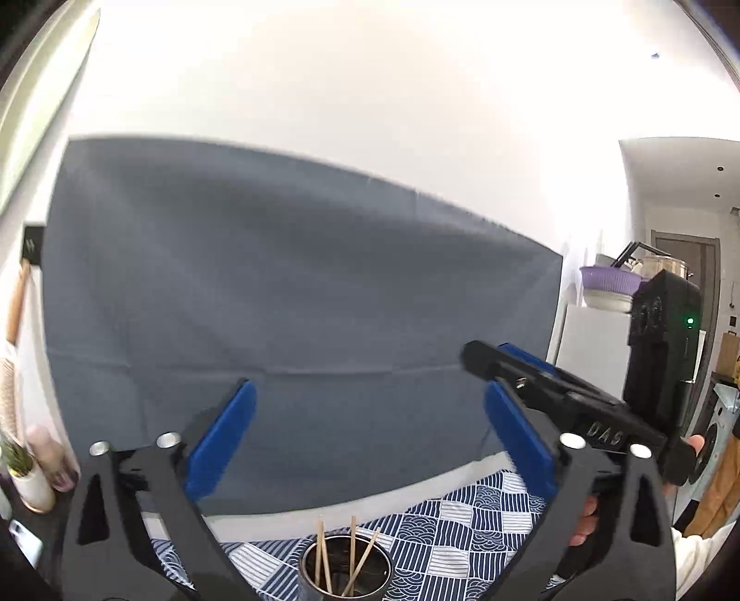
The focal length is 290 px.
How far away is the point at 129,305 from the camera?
27.4 cm

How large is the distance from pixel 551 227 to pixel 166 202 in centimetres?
88.2

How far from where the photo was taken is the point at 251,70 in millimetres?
289

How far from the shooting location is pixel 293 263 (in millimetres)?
374

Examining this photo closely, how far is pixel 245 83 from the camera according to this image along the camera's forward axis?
292 millimetres

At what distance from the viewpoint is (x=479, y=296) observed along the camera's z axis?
1.813ft

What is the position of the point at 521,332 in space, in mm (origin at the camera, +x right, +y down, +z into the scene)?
(391, 79, 653)

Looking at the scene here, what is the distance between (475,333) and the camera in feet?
1.84

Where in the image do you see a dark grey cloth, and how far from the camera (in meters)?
(278, 301), 0.371 meters

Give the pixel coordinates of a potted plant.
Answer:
[26,476]

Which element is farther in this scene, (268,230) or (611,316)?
(611,316)

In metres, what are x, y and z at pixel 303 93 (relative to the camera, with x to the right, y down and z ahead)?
(-0.099, -0.312, 0.334)

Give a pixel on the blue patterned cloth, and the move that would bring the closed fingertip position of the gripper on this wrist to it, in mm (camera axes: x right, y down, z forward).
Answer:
(467, 523), offset (207, 430, 304)

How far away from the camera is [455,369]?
21.59 inches

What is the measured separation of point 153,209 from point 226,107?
0.17 m

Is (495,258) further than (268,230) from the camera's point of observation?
Yes

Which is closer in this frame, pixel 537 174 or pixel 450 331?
pixel 450 331

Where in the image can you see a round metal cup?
[346, 573]

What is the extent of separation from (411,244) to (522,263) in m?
0.34

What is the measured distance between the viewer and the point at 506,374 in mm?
134

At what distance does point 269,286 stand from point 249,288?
0.03m
